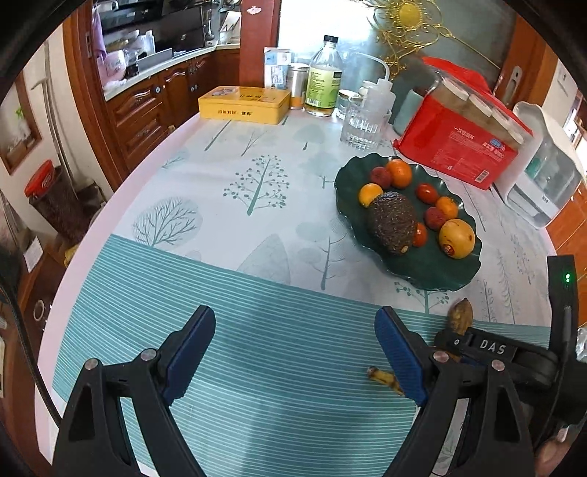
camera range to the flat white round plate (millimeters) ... flat white round plate not found
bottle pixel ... (325, 79)
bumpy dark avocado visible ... true
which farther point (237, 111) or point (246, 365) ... point (237, 111)
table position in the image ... (234, 176)
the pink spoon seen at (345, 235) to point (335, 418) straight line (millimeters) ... no pink spoon visible
